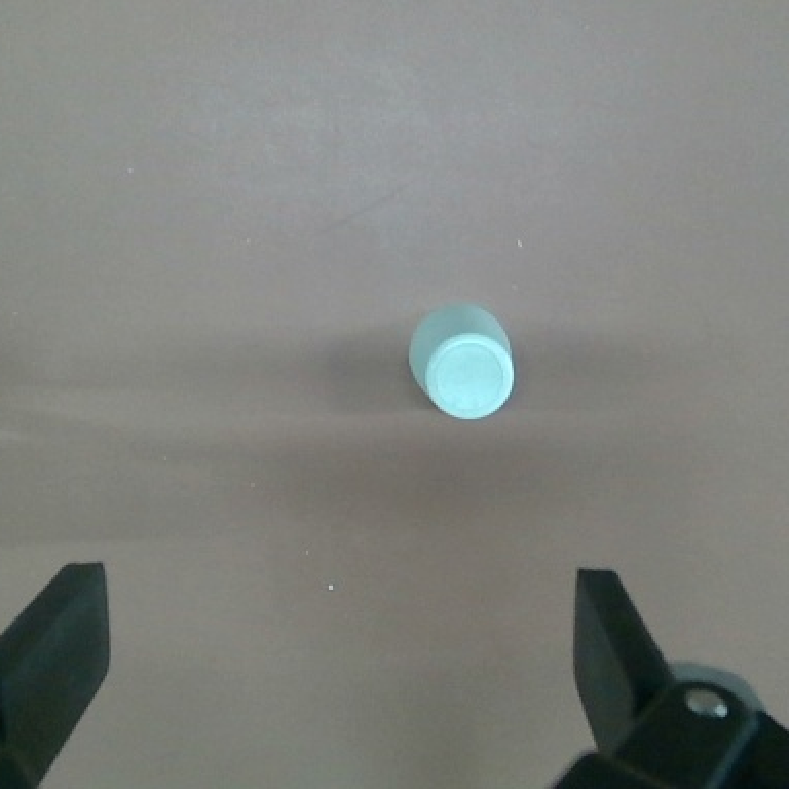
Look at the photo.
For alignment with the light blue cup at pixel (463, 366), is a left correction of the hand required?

Nope

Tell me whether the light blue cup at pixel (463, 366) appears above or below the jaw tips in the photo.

Above

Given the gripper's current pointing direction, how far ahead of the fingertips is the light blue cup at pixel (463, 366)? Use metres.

0.340 m

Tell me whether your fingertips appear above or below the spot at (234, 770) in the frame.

Above

